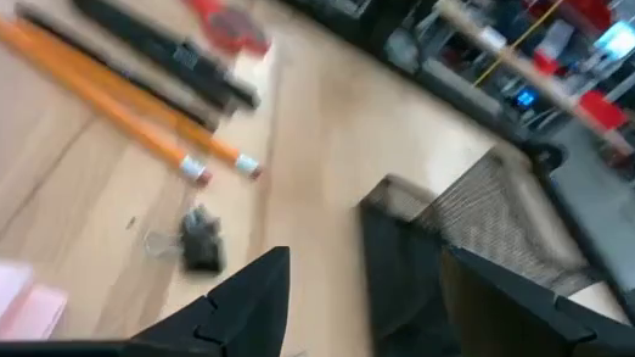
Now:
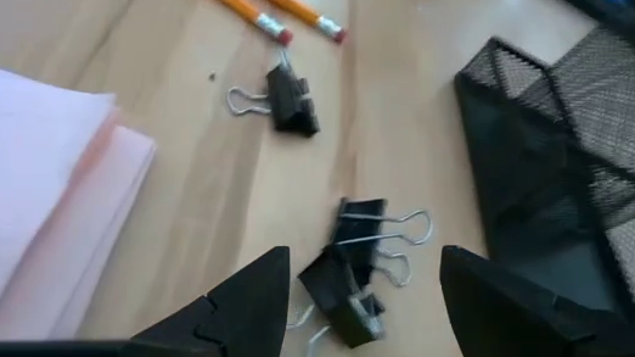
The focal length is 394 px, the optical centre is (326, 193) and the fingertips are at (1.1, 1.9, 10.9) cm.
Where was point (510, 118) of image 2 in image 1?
[403, 242]
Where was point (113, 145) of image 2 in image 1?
[25, 309]
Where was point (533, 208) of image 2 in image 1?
[421, 323]
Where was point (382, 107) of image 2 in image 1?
[289, 237]
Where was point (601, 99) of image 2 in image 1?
[475, 219]
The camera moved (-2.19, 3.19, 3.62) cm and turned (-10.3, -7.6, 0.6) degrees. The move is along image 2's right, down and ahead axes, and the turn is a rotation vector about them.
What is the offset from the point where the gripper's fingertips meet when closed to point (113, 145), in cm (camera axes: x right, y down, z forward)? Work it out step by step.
In image 1: (25, 309)
Lens distortion: small
With the camera's turn undone = (25, 309) rotated by (10.3, 7.6, -0.6) degrees = (110, 231)
Shift in y = 231 - 145 = 86 px
Pixels from centre = 231 - 193 = 38 px
Depth = (focal length × move down - pixels from centre × move ahead) / shift = (394 × 3.19 - 38 × 3.62) / 86 = (1256.86 - 137.56) / 86 = 1119.3 / 86 = 13.0 cm
Right of the camera = (x - centre x) × depth / focal length = (113 - 326) × 13.0 / 394 = -7.0 cm
Down from the camera = (y - centre y) × depth / focal length = (145 - 193) × 13.0 / 394 = -1.6 cm
From the fingertips = (right, down, depth) - fingertips = (-7.0, -1.6, 13.0) - (1.1, 1.9, 10.9) = (-8.1, -3.5, 2.1) cm
If I closed now, would that point be between the fingertips? no
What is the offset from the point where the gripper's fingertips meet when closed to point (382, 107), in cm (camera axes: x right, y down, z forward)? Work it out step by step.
In image 1: (289, 237)
Lens distortion: small
With the camera's turn undone = (289, 237) rotated by (10.3, 7.6, -0.6) degrees = (342, 166)
Shift in y = 166 - 107 = 59 px
Pixels from centre = 166 - 193 = -27 px
Depth = (focal length × move down - pixels from centre × move ahead) / shift = (394 × 3.19 - (-27) × 3.62) / 59 = (1256.86 - (-97.74)) / 59 = 1354.6 / 59 = 23.0 cm
Right of the camera = (x - centre x) × depth / focal length = (382 - 326) × 23.0 / 394 = 3.3 cm
Down from the camera = (y - centre y) × depth / focal length = (107 - 193) × 23.0 / 394 = -5.0 cm
From the fingertips = (right, down, depth) - fingertips = (3.3, -5.0, 23.0) - (1.1, 1.9, 10.9) = (2.2, -6.9, 12.1) cm
If I closed now, would that point be between the fingertips? no
